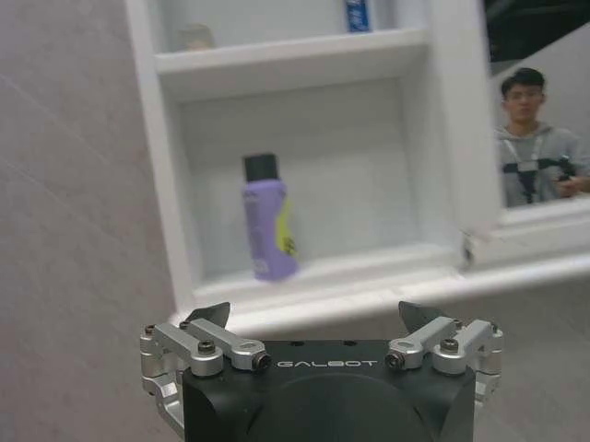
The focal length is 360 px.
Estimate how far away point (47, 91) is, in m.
0.42
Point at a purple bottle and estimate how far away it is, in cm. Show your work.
Position in the image: (267, 203)
Endpoints: (260, 155), (277, 280)
Span in the image = sqrt((277 - 260)^2 + (280 - 155)^2) = 126 px
Physical span ≈ 12.7 cm
Distance = focal length * physical span / span in the image = 360 * 12.7 / 126 = 36.3 cm
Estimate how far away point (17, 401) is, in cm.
42.2
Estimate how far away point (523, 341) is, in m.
0.48
